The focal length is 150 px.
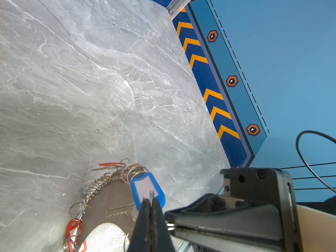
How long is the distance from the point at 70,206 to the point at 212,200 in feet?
0.671

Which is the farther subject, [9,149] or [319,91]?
[319,91]

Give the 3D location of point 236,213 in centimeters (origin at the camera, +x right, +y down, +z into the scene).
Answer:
(4.7, 5.7, 11.6)

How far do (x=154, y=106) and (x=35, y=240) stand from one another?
33.0cm

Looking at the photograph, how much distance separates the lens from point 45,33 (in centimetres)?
25.7

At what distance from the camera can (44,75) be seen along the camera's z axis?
23.8cm

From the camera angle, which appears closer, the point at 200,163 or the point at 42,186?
the point at 42,186

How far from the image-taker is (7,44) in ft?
0.684

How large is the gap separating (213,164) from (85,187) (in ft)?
1.405

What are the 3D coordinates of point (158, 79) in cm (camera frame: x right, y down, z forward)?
(-3.2, -13.7, 47.0)

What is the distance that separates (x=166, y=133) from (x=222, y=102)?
37.0 centimetres

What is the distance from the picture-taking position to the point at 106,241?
23.3 cm

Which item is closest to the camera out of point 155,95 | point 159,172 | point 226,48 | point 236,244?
point 236,244

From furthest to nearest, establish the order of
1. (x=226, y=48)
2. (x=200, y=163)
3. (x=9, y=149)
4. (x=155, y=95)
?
(x=226, y=48), (x=200, y=163), (x=155, y=95), (x=9, y=149)

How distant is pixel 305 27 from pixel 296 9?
0.197ft

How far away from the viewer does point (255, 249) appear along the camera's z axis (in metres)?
0.112

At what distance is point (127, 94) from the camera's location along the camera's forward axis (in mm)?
360

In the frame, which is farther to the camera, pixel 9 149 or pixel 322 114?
pixel 322 114

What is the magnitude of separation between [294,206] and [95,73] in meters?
0.354

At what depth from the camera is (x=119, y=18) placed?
42.1 centimetres

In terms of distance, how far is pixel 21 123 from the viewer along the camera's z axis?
0.199 metres

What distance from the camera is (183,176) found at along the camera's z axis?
424 millimetres

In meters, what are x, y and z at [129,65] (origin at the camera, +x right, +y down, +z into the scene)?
(-0.106, -0.151, 0.394)
